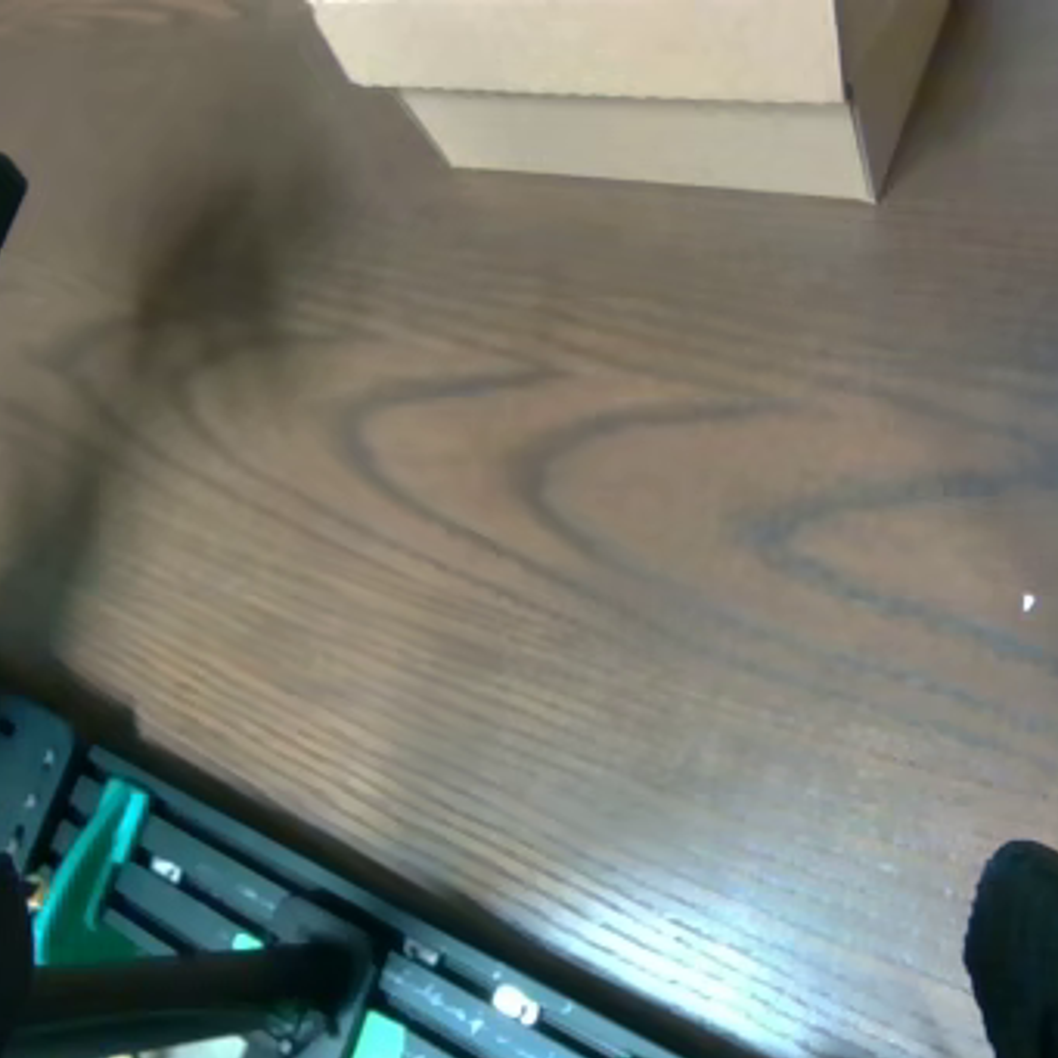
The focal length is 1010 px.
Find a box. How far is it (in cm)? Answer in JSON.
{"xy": [739, 94], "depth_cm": 31.9}
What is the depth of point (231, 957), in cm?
30.5
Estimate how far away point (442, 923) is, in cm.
35.5
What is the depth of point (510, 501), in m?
0.39
